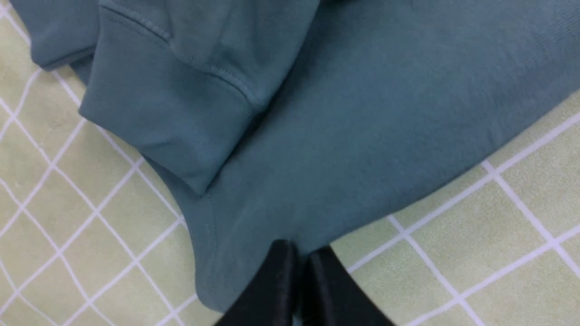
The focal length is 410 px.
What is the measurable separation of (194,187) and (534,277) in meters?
0.16

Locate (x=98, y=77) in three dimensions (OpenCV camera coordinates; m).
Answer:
(-0.085, -0.040, 0.180)

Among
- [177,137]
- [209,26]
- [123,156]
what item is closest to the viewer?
[209,26]

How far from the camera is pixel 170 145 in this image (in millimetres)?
188

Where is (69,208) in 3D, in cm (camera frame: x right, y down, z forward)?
(-13.8, 2.5, 25.6)

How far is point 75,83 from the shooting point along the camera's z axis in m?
0.23

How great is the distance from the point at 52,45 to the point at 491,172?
22.4 cm

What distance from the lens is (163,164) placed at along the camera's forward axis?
195mm

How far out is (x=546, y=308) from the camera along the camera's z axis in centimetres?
18.0

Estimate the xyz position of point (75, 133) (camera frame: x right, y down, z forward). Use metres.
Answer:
(-0.125, -0.020, 0.239)

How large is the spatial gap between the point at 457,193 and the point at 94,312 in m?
0.23

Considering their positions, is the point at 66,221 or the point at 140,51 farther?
the point at 66,221

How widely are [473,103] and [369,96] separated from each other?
3.5 centimetres

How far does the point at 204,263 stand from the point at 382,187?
0.12m

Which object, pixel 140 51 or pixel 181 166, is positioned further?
pixel 181 166

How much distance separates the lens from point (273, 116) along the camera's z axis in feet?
0.58

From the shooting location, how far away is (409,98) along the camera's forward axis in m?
0.14

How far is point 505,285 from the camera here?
18.4cm

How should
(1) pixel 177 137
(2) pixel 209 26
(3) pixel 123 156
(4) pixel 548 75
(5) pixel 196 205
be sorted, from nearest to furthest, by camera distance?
(4) pixel 548 75, (2) pixel 209 26, (1) pixel 177 137, (5) pixel 196 205, (3) pixel 123 156

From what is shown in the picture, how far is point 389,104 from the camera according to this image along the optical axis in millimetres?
145

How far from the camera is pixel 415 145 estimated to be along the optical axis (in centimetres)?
14.0

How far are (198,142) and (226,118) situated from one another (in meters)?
0.02
